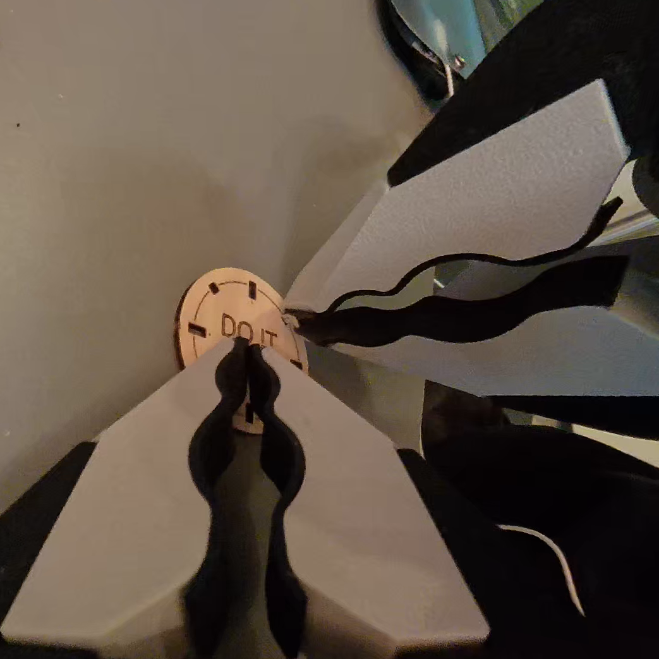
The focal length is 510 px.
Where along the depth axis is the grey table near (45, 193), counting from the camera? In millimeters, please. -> 122
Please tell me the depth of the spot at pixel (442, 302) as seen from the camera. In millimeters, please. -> 142
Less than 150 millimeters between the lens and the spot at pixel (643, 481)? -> No
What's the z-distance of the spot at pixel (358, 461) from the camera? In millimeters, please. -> 93
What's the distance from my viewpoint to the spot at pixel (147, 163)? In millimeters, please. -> 152
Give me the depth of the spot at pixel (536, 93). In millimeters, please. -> 95
